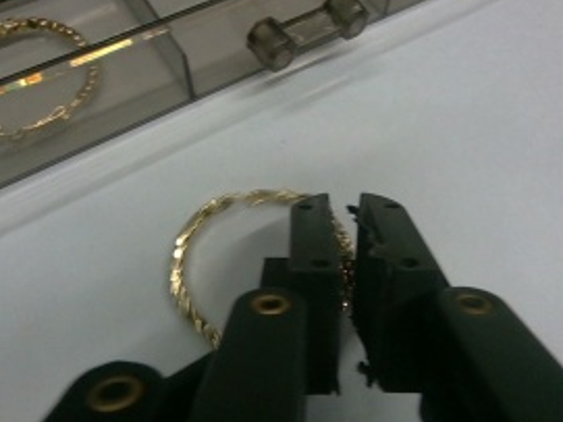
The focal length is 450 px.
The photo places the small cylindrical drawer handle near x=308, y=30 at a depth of 13.1 cm.
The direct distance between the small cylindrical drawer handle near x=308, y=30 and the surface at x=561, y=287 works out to 9.8 cm.
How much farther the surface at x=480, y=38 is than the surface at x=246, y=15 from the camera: 3.3 cm.
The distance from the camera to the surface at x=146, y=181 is 12.5 cm.
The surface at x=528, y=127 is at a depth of 13.5 cm.
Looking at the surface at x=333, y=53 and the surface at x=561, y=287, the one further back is the surface at x=333, y=53.
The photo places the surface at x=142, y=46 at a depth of 10.9 cm.
